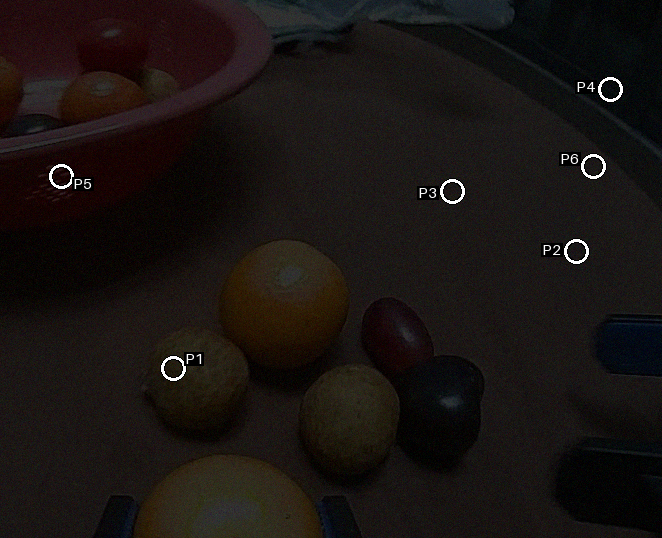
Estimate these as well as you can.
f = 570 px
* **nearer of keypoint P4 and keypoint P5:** keypoint P5
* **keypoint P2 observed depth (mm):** 261
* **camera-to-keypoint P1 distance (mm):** 136
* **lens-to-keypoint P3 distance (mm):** 268
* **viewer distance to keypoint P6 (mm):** 348
